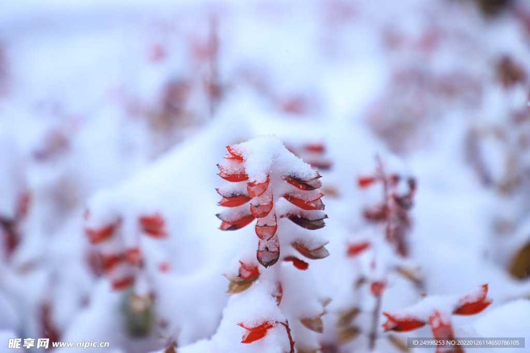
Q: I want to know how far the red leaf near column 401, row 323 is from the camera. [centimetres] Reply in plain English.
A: The z-distance from the camera to the red leaf near column 401, row 323 is 22 cm.
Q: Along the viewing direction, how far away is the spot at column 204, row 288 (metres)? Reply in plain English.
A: Seen from the camera, the spot at column 204, row 288 lies at a depth of 0.37 m.
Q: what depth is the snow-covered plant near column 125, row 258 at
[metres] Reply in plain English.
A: The distance between the lens and the snow-covered plant near column 125, row 258 is 0.36 m.
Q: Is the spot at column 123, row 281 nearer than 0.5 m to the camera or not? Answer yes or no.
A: yes
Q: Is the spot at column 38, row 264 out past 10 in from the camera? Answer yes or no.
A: yes
